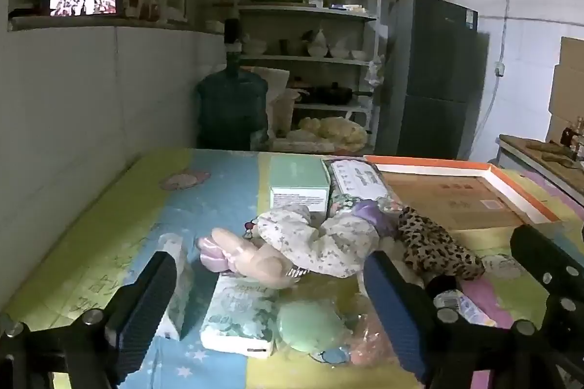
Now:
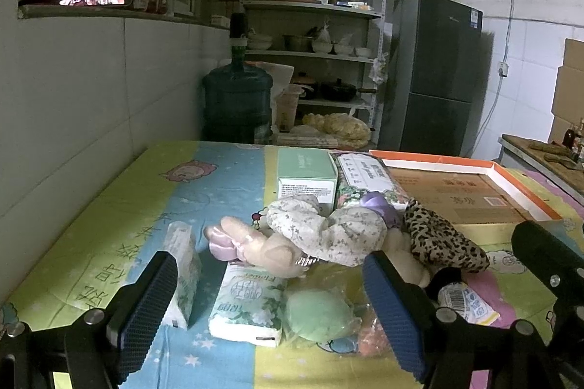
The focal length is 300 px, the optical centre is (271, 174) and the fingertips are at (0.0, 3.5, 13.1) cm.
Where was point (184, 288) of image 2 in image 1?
[175, 300]
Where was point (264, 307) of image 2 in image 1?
[255, 319]
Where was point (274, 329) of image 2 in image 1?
[264, 341]
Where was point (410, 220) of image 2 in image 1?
[403, 227]
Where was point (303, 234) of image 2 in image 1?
[292, 246]
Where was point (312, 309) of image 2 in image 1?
[304, 320]
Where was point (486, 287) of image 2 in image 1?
[482, 294]
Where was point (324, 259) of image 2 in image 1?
[314, 270]
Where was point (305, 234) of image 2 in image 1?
[294, 245]
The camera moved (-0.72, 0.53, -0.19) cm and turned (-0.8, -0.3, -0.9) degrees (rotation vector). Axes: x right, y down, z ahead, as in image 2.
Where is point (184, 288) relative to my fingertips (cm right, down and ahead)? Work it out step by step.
Match in image 1: (175, 300)
Lens distortion: too large to triangulate
Depth by eye ≈ 20.8 cm
Right of the camera ≈ -6.6 cm
Down from the camera ≈ 8.6 cm
From the fingertips = (right, down, depth) - fingertips = (-6.6, 8.6, 20.8) - (0.0, 3.5, 13.1) = (-6.6, 5.1, 7.7) cm
Between the fingers? no
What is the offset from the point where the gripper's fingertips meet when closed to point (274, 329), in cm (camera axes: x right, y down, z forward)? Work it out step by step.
Match in image 1: (264, 341)
Lens distortion: noticeable, but triangulation still works here
Without the rotation = (264, 341) rotated by (0.8, 0.3, 0.9) degrees = (263, 335)
Parallax in x = 263 - 274 = -11 px
Pixels from centre = 263 - 271 = -8 px
Depth = (focal length * move right - pixels from centre * move ahead) / parallax = (300 * (-0.72) - (-8) * (-0.19)) / (-11) = (-216 - 1.52) / (-11) = -217.52 / (-11) = 19.8 cm
Right of the camera ≈ 0.2 cm
Down from the camera ≈ 11.4 cm
From the fingertips = (right, down, depth) - fingertips = (0.2, 11.4, 19.8) - (0.0, 3.5, 13.1) = (0.2, 7.9, 6.7) cm
Between the fingers? no
